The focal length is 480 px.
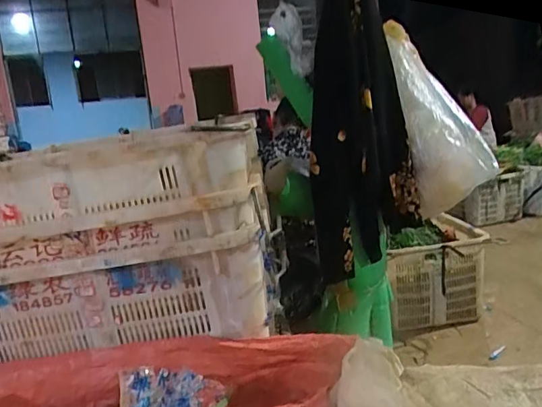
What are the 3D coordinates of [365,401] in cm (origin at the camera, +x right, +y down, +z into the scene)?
(15.2, 32.1, 77.6)

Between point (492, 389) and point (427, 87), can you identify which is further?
point (427, 87)

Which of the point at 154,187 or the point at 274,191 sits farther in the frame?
the point at 274,191

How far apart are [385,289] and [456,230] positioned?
143.5 cm

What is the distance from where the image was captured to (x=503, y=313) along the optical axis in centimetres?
217.1

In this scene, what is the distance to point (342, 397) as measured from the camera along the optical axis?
2.673 ft

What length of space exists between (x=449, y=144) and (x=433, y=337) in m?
1.202

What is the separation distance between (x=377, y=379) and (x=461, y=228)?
1975 millimetres

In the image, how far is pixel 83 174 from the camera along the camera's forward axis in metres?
0.845

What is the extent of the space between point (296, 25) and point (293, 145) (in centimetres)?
74.1

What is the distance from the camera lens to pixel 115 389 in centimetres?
88.8

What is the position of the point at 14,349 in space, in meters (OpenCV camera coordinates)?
(-0.482, 0.274, 0.900)

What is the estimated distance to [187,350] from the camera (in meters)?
0.895

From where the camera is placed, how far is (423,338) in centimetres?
203.5

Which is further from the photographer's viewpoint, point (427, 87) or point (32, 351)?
point (427, 87)

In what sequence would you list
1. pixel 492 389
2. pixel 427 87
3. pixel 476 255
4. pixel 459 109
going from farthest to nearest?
pixel 476 255, pixel 427 87, pixel 459 109, pixel 492 389

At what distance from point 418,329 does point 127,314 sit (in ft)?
5.030

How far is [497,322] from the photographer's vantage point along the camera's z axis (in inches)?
83.72

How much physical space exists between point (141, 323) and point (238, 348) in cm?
18.9

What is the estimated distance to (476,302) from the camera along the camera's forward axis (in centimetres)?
214.4

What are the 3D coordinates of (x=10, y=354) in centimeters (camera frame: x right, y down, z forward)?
(-49.3, 28.5, 90.8)

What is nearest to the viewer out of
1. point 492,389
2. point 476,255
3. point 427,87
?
point 492,389

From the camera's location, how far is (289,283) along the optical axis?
61.90 inches
